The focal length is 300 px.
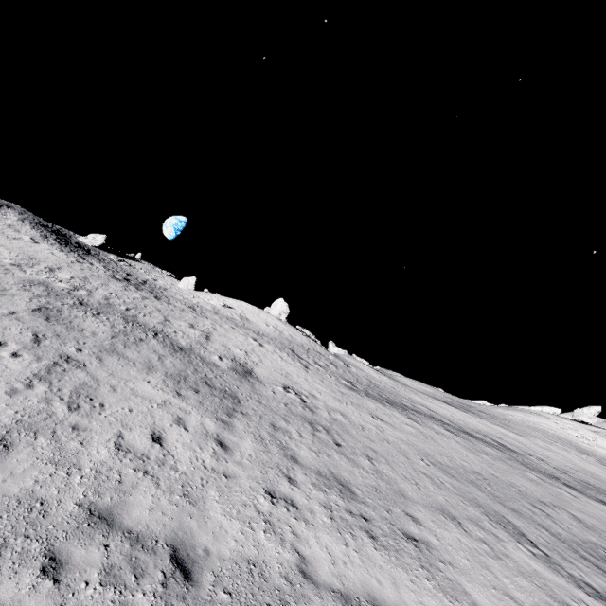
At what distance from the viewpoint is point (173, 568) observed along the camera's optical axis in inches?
207

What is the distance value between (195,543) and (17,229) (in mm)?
40901

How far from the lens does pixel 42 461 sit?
6.47 m

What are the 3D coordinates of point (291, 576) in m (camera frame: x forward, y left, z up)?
(6.01, 0.23, -5.42)

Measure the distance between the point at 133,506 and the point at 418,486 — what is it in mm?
10248

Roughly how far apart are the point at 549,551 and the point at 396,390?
2449 cm

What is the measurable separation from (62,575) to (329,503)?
20.6 feet

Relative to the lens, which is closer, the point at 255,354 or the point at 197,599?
the point at 197,599

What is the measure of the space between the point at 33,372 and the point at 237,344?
1494cm

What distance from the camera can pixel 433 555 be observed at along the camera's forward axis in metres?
8.17

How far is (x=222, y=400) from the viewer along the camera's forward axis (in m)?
13.0

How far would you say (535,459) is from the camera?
25.2 m

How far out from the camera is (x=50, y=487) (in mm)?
5953

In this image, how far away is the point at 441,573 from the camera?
7.62 meters

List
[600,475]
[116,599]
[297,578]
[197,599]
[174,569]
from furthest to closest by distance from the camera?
[600,475]
[297,578]
[174,569]
[197,599]
[116,599]

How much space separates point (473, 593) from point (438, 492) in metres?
4.75

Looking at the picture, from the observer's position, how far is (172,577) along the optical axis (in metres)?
5.11

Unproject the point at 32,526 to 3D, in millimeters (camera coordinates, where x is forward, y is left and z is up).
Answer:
(5066, 4520, -3744)

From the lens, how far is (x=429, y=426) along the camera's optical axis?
22.0 metres

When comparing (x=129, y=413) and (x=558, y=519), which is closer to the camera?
(x=129, y=413)

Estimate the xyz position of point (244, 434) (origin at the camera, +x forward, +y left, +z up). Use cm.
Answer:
(1083, 208, -469)

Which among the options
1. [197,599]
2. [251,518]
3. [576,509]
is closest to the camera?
[197,599]

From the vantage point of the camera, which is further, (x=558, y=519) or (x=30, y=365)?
(x=558, y=519)
